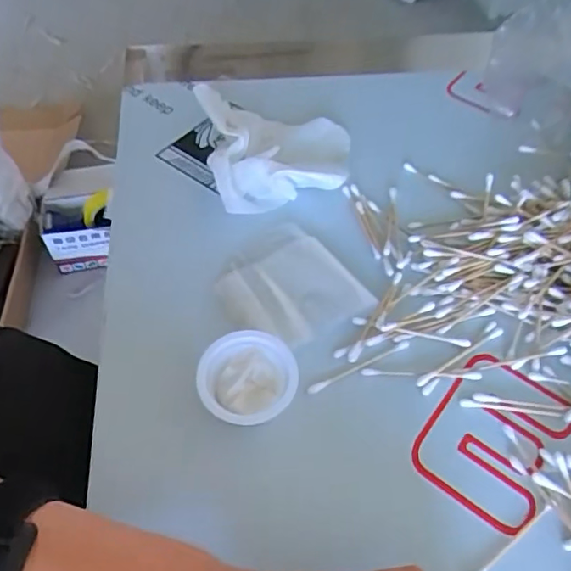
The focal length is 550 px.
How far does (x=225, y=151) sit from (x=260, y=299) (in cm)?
11.8

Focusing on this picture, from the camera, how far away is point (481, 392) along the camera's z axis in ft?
1.063

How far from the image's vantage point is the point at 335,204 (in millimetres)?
415

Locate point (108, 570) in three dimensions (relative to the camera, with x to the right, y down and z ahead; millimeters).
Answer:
(-67, 108, 209)

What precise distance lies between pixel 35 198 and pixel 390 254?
2.424ft

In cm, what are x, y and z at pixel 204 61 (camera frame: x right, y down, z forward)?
(-7.5, -20.9, 51.6)

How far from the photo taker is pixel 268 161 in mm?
396

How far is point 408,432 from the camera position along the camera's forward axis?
0.312 meters

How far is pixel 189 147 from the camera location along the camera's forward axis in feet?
1.456

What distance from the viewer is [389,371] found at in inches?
13.10

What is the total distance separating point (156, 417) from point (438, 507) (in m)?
0.165

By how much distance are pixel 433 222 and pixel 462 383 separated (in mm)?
130

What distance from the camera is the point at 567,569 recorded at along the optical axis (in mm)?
272

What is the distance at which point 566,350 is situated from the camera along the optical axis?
336 millimetres

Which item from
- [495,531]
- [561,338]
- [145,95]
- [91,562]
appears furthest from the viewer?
[145,95]

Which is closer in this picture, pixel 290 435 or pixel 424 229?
pixel 290 435

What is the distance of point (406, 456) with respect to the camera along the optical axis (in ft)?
0.999

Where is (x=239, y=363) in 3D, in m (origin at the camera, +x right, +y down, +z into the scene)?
(-0.026, 0.044, 0.313)

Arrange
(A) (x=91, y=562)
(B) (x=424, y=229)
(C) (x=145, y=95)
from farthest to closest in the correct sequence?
(C) (x=145, y=95)
(B) (x=424, y=229)
(A) (x=91, y=562)

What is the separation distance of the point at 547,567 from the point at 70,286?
0.830 metres

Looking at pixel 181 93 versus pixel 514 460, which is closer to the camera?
pixel 514 460

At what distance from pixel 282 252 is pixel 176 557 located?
208mm

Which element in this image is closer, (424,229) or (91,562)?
(91,562)
